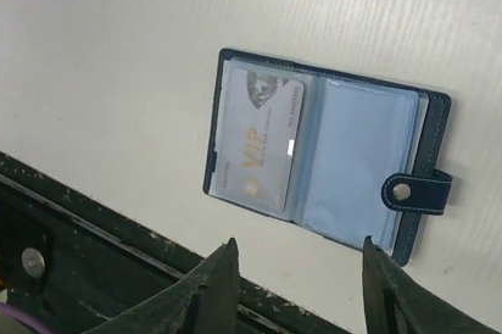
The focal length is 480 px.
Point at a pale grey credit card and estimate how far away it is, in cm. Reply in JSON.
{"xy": [260, 100], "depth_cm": 30.8}
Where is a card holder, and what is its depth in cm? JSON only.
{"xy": [324, 151], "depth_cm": 29.6}
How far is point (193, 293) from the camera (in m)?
0.102
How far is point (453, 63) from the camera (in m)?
0.268
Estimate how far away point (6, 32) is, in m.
0.407
